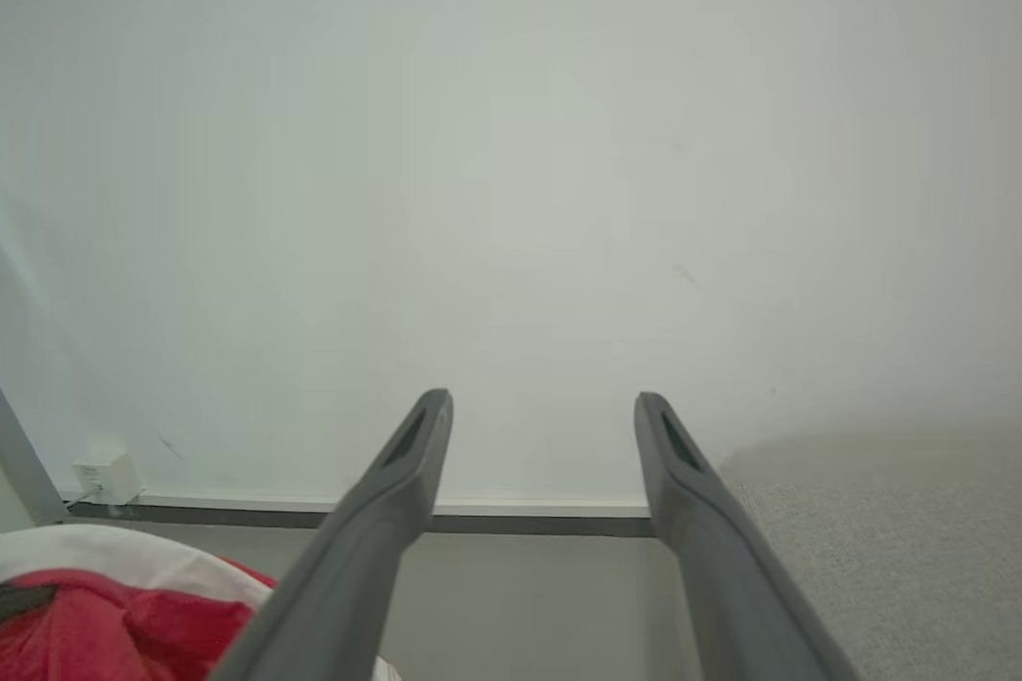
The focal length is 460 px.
width of the small white box in cm? No need to be exact.
Answer: 10
